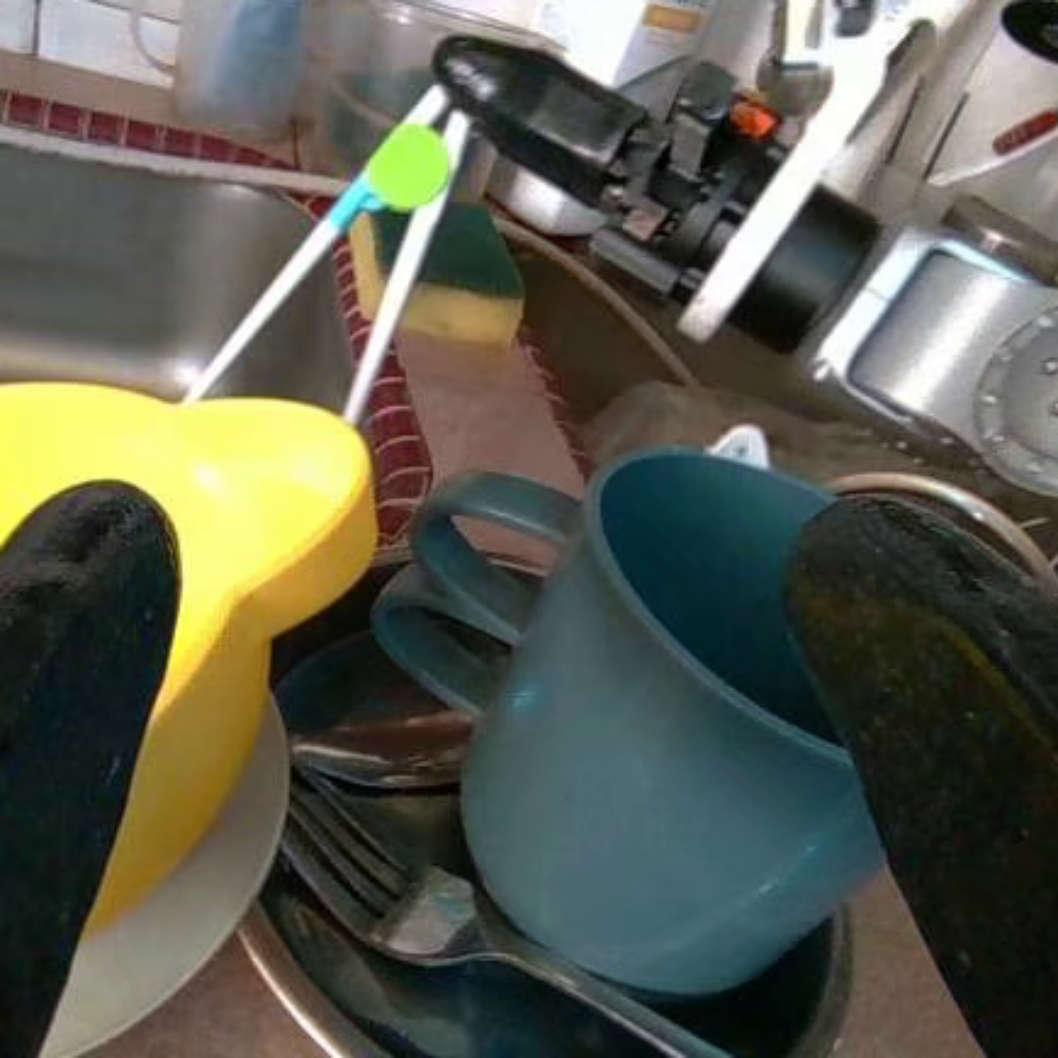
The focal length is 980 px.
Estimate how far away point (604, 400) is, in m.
0.619
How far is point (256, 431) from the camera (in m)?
0.181
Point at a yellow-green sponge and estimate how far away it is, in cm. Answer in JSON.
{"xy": [465, 297], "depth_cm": 41.5}
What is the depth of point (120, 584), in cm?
8.4
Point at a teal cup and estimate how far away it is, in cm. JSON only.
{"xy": [665, 813], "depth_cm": 17.0}
